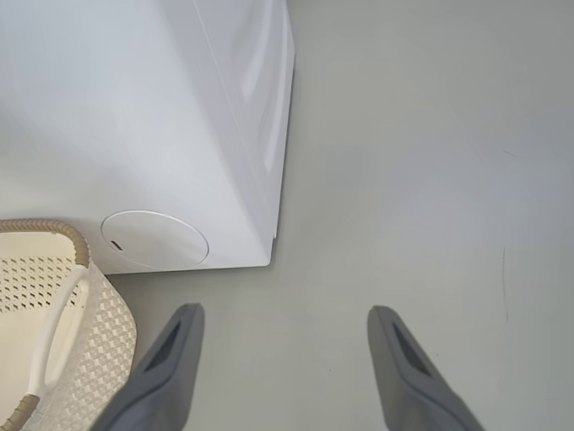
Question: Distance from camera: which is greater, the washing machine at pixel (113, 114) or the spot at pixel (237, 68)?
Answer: The spot at pixel (237, 68).

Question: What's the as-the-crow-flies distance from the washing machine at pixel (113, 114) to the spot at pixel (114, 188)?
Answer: 8.6 cm.

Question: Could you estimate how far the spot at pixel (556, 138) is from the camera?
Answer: 48.6 cm.

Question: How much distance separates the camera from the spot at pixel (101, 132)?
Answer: 30.7 cm.

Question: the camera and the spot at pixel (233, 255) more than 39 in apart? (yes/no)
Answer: No.

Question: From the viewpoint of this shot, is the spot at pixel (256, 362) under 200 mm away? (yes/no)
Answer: No.

